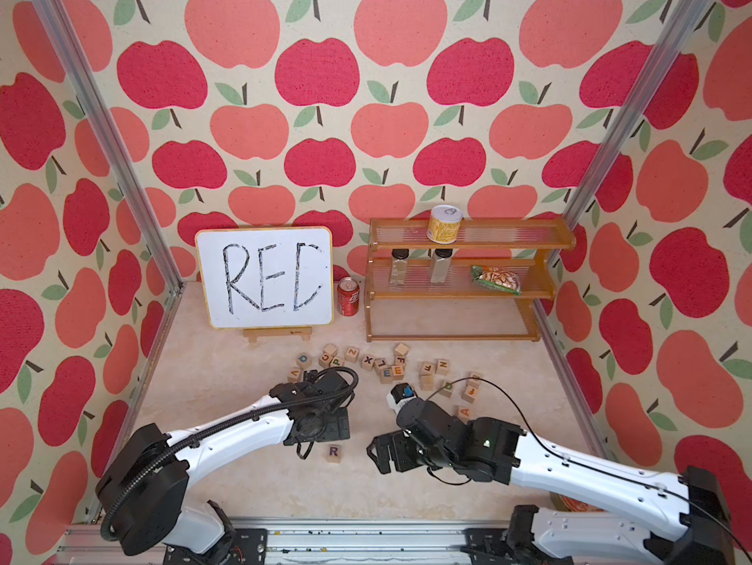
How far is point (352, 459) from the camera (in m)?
0.87
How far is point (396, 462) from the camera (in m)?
0.65
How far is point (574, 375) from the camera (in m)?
1.07
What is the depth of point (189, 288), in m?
1.23
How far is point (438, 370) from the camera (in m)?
1.00
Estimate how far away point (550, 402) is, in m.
0.97
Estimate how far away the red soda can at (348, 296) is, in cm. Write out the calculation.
Real size ≈ 12.2 cm
Opposite edges: (348, 276), (348, 316)
Size in the image = 316 − 276 = 40 px
Focal length ≈ 370 px
Depth = focal length × real size / size in the image = 370 × 12.2 / 40 = 112.8 cm
